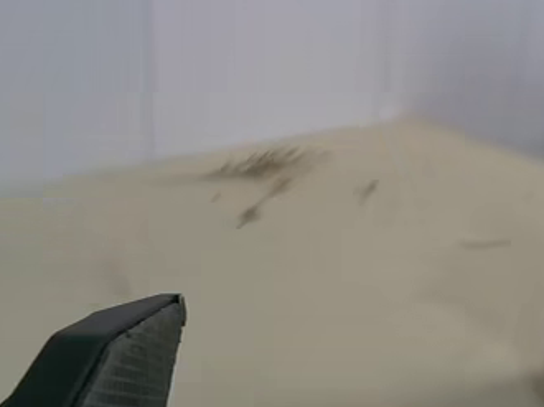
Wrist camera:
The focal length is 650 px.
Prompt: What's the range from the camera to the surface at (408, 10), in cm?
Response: 92.8 cm.

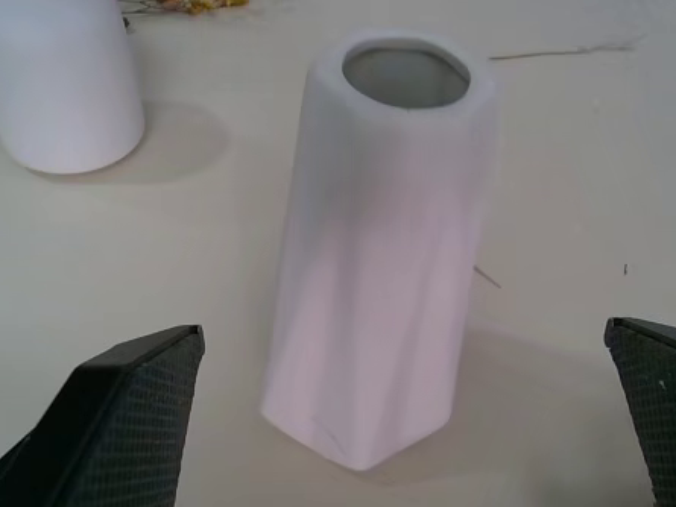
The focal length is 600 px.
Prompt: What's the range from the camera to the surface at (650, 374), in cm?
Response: 8.8 cm.

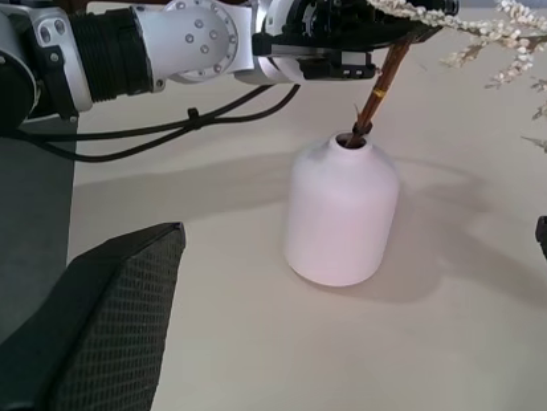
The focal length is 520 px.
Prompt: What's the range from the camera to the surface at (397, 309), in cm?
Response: 33.7 cm.

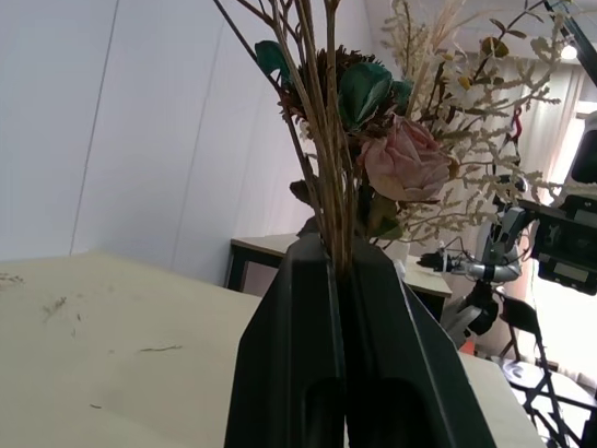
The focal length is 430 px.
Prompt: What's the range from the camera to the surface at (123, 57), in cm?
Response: 79.4 cm.

